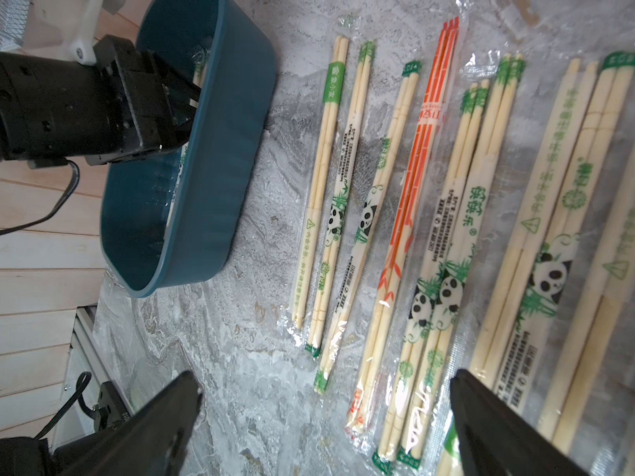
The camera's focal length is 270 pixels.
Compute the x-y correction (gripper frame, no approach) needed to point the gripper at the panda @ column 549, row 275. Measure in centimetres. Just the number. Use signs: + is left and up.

(-10, 2)

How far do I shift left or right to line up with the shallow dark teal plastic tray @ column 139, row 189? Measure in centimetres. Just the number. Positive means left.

22

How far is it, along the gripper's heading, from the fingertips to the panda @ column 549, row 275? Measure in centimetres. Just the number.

3

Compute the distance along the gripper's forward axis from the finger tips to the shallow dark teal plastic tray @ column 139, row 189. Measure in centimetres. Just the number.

23

